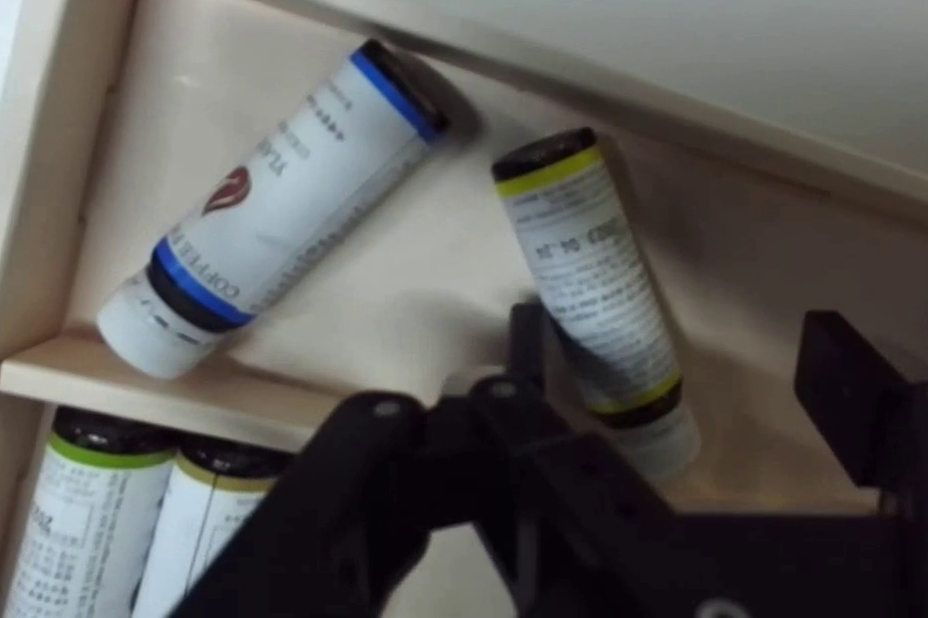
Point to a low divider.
172,398
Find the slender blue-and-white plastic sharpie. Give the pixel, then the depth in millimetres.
Can't see any slender blue-and-white plastic sharpie
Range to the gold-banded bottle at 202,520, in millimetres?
150
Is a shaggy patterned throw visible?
No
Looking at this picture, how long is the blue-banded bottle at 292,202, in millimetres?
79
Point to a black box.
Not in view
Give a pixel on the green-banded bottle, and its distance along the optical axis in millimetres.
92,520, 145 mm
